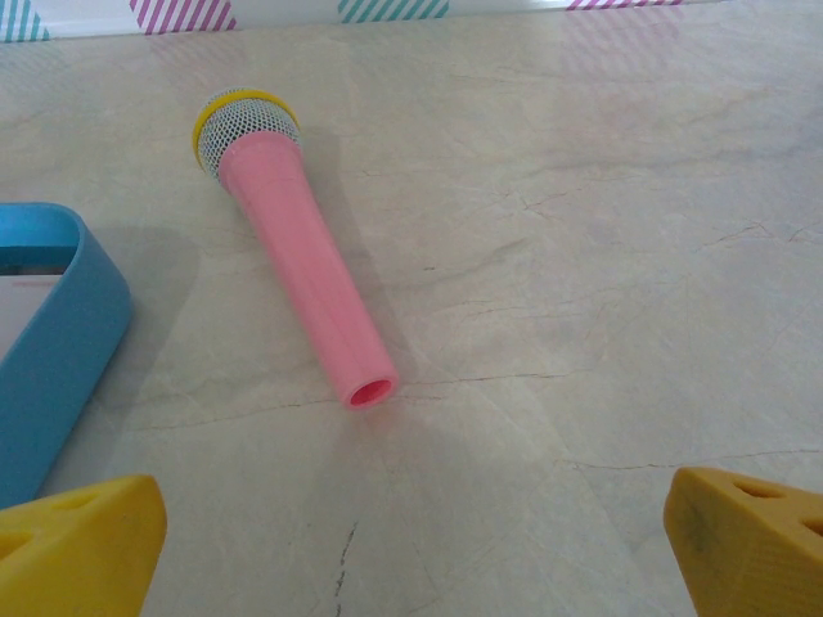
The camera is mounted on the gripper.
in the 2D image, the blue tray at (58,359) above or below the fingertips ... above
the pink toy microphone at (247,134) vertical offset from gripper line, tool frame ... up by 1.7 inches
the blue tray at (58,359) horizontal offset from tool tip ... left by 4.8 inches
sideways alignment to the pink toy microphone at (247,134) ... left by 2.9 inches
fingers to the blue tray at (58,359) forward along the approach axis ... 3.1 inches
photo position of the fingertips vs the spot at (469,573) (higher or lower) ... higher
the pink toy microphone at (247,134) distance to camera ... 8.8 inches
